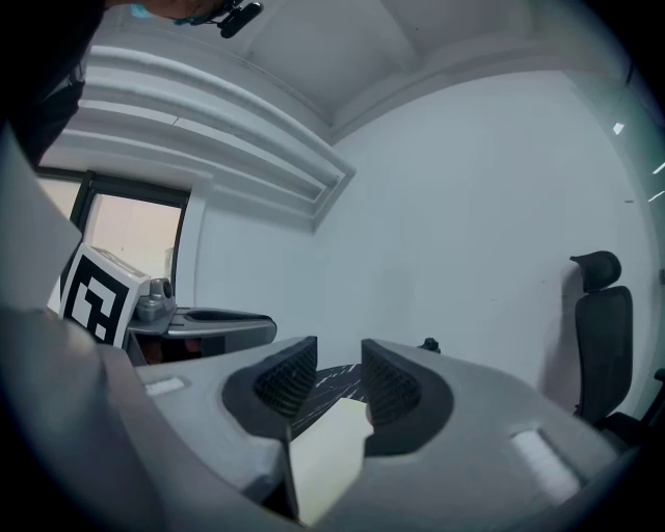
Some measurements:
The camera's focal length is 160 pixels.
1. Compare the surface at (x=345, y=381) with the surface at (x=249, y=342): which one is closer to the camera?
The surface at (x=249, y=342)
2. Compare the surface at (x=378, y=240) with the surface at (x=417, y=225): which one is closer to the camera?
The surface at (x=417, y=225)
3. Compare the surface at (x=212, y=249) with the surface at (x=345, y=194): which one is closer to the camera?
The surface at (x=212, y=249)
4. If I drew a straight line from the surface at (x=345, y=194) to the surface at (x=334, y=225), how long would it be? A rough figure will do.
30 centimetres
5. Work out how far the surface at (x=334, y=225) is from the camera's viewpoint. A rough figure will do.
137 centimetres
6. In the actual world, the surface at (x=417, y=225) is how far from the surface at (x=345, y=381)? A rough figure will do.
91 centimetres
